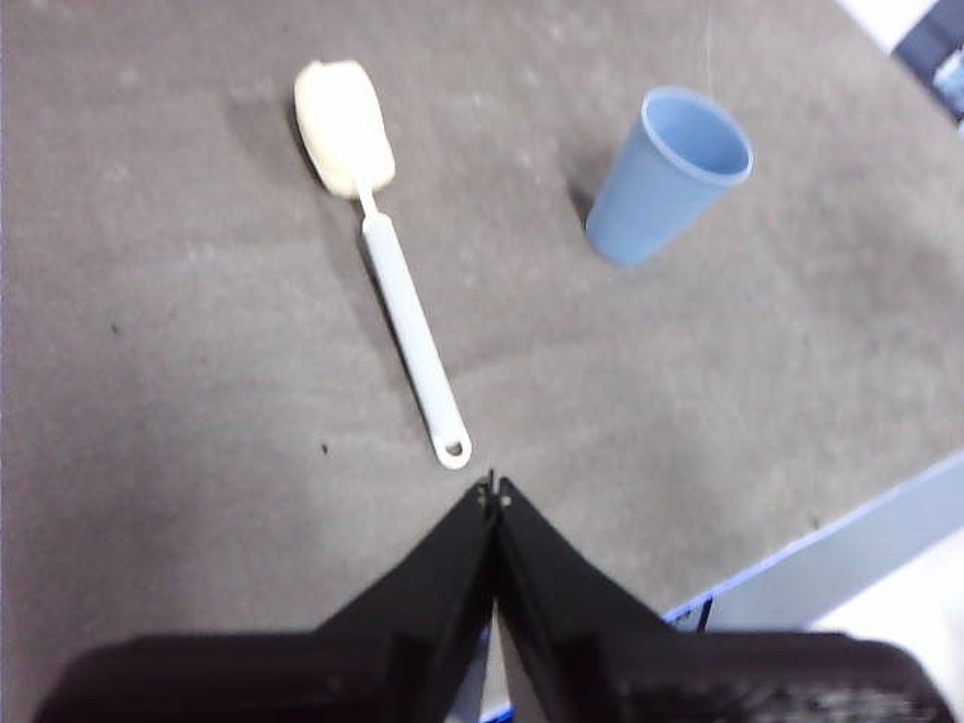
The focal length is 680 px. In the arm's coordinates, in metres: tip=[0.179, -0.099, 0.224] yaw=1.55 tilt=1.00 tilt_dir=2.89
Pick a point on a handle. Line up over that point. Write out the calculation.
Handle: pixel (446, 430)
Going straight down, the gripper lands at: (330, 691)
Offset right in the image ≈ 0.044 m
Offset up in the image ≈ 0.135 m
Image right, in the arm's axes = (cos(yaw), sin(yaw)) = (cos(1.55), sin(1.55)) = (0.021, 1.000)
Image up, in the arm's axes = (-sin(yaw), cos(yaw)) = (-1.000, 0.021)
Move = offset right × image right + offset up × image up = 0.044 × (0.021, 1.000) + 0.135 × (-1.000, 0.021) = (-0.134, 0.047) m
New position = tip + move = (0.179, -0.099) + (-0.134, 0.047) = (0.045, -0.052) m
Distance to move = √((-0.134)² + 0.047²) = 0.142 m
Lined up already (within 0.02 m)? 0.142 ≥ 0.02, so no
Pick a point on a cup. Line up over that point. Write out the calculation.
Cup: pixel (674, 189)
Going straight down, the gripper lands at: (330, 691)
Offset right in the image ≈ 0.161 m
Offset up in the image ≈ 0.279 m
Image right, in the arm's axes = (cos(yaw), sin(yaw)) = (cos(1.55), sin(1.55)) = (0.021, 1.000)
Image up, in the arm's axes = (-sin(yaw), cos(yaw)) = (-1.000, 0.021)
Move = offset right × image right + offset up × image up = 0.161 × (0.021, 1.000) + 0.279 × (-1.000, 0.021) = (-0.276, 0.167) m
New position = tip + move = (0.179, -0.099) + (-0.276, 0.167) = (-0.097, 0.068) m
Distance to move = √((-0.276)² + 0.167²) = 0.323 m
Lined up already (within 0.02 m)? 0.323 ≥ 0.02, so no
